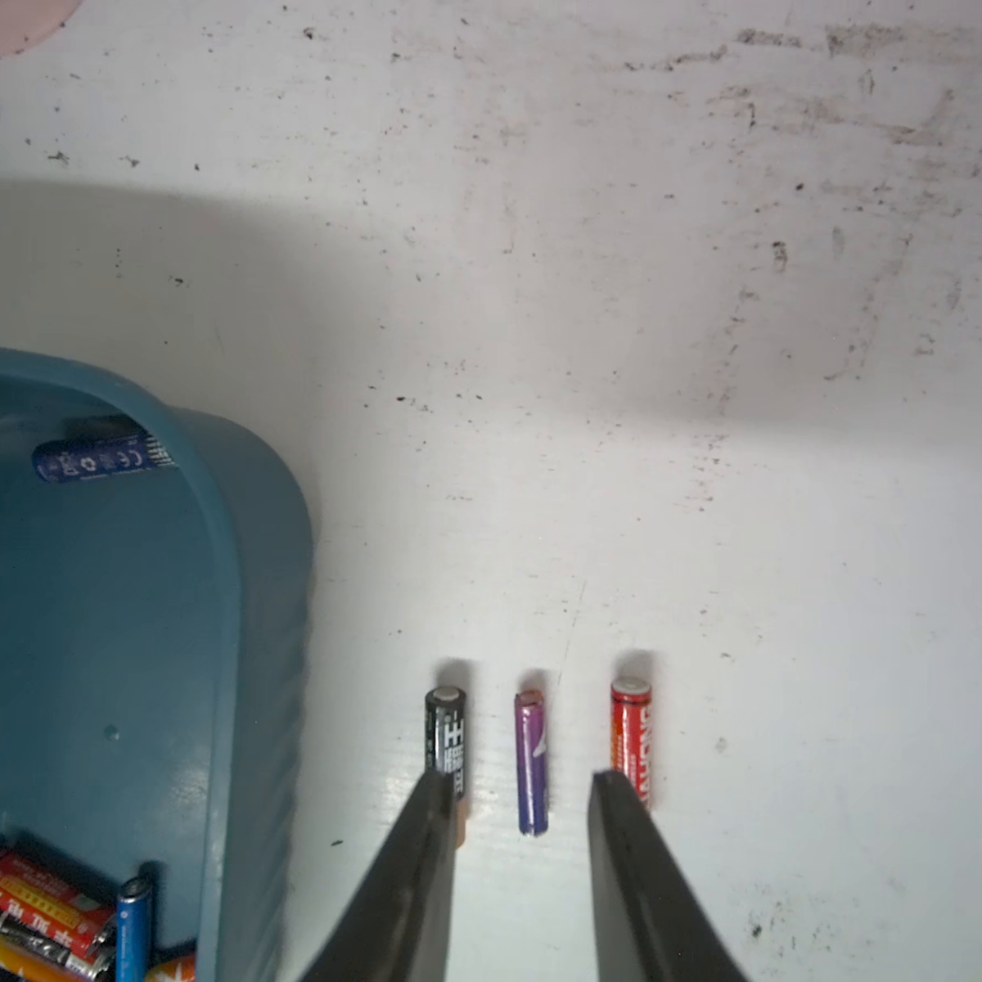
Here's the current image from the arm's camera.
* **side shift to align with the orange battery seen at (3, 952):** Left 0.185 m.
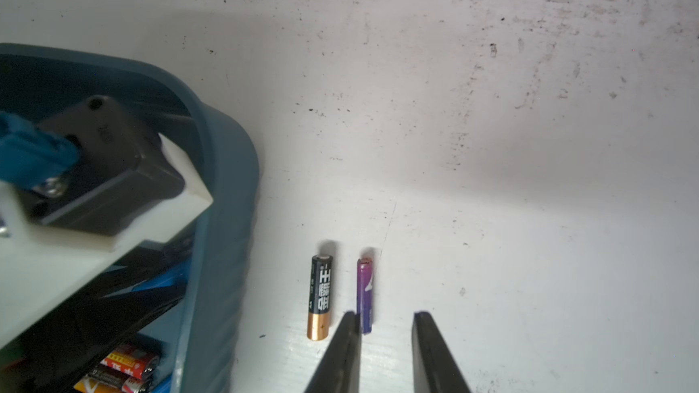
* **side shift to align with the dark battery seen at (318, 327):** Left 0.040 m.
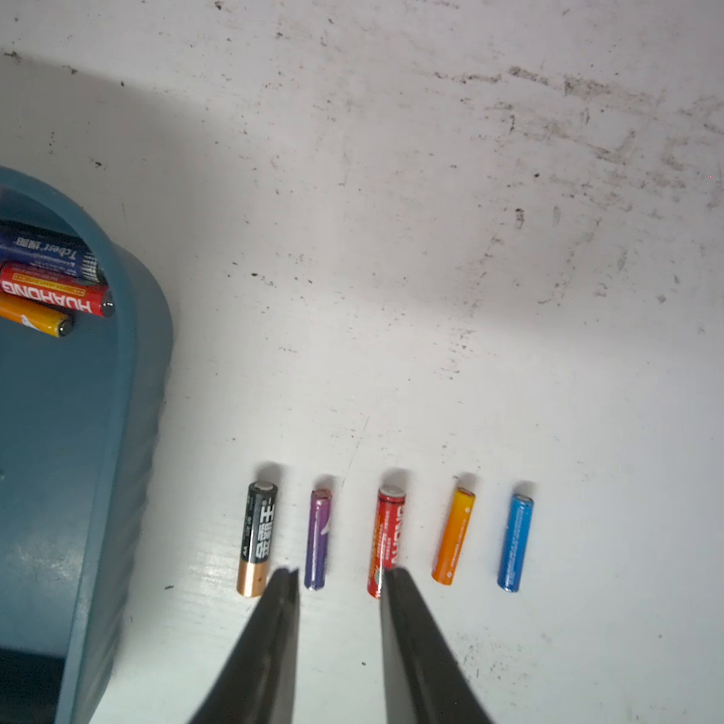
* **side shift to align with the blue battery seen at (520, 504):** Right 0.090 m.
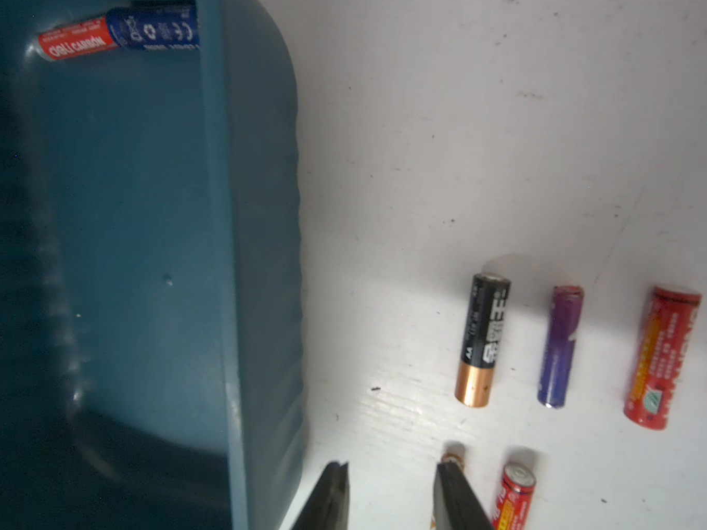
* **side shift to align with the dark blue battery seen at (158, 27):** Left 0.087 m.
